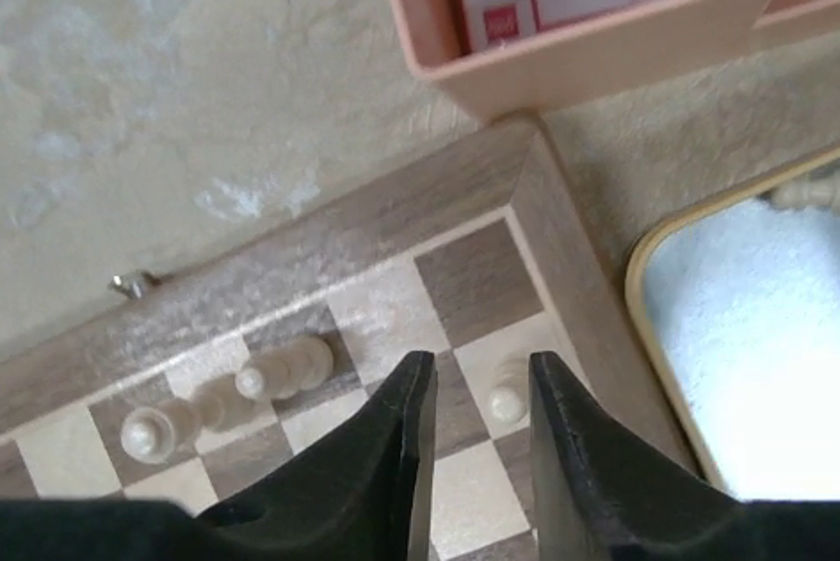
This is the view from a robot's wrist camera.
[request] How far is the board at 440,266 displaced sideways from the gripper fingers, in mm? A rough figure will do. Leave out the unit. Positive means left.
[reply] 13
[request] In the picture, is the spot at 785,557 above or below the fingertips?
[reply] below
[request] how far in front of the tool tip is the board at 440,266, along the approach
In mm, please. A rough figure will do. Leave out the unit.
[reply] 69
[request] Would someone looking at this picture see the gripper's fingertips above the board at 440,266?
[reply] no
